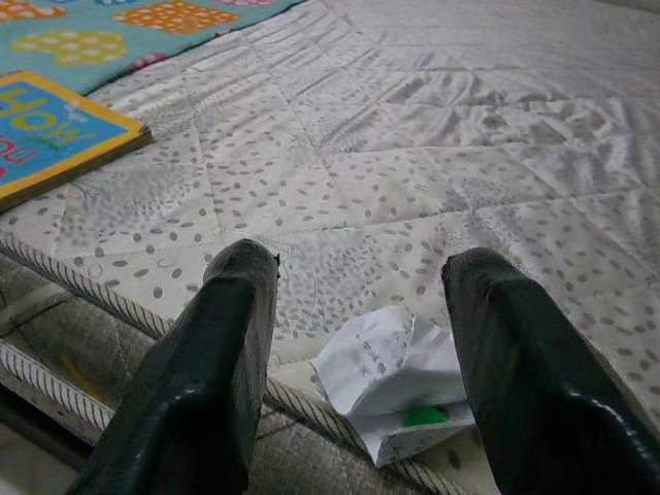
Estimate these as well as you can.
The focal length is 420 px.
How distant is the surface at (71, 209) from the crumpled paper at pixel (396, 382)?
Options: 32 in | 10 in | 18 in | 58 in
10 in
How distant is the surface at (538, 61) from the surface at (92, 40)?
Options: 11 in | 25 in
25 in
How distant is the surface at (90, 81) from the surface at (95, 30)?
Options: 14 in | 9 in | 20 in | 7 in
7 in
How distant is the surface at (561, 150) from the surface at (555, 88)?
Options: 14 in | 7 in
7 in
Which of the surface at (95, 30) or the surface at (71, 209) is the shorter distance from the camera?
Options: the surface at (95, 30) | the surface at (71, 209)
the surface at (71, 209)
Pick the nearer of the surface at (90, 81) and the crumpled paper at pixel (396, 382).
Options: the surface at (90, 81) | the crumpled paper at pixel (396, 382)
the crumpled paper at pixel (396, 382)
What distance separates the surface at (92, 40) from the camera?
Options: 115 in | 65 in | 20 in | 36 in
20 in
